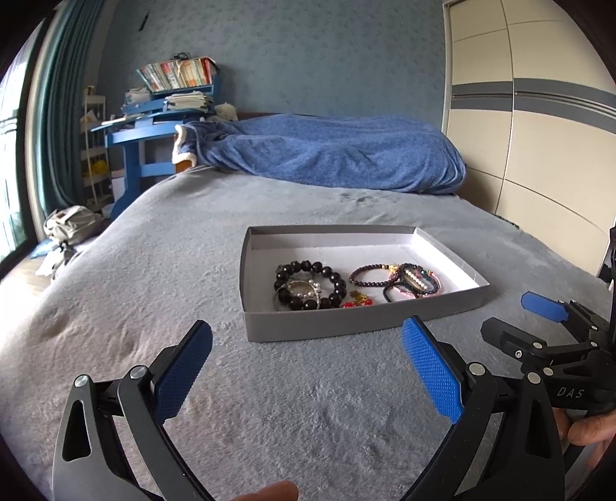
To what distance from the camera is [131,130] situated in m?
1.028

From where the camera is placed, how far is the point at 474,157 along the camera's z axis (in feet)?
4.503

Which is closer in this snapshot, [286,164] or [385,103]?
[286,164]

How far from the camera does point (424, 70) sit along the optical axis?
141.6 centimetres

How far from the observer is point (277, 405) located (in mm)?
142

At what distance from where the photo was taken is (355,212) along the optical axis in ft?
1.865

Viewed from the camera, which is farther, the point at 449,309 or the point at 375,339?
the point at 449,309

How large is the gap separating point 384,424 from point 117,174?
2112mm

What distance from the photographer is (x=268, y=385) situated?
156mm

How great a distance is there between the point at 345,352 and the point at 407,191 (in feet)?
3.078

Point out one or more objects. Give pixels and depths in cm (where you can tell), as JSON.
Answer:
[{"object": "tray", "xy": [358, 320], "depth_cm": 20.0}, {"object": "thin silver bangle", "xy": [297, 291]}, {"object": "bed", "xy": [154, 269], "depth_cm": 26.8}]

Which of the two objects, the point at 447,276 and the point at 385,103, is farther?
the point at 385,103

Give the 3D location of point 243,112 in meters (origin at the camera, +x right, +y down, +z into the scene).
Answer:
(-0.479, -1.043, 1.470)

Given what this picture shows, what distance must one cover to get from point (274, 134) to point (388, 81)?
1.191m

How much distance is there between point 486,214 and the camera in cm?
76.5

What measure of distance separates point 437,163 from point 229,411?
3.728 ft

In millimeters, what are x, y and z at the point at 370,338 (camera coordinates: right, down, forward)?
(58, 78, 207)

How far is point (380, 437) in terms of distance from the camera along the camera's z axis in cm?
11.9
